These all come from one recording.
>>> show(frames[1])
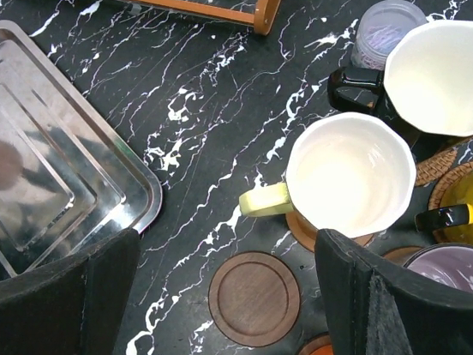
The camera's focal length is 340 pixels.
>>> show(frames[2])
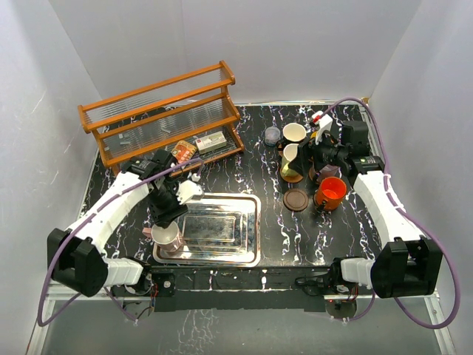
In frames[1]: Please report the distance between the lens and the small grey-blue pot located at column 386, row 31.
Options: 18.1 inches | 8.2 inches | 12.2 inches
12.2 inches
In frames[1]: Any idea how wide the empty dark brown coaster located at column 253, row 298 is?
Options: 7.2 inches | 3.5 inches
3.5 inches
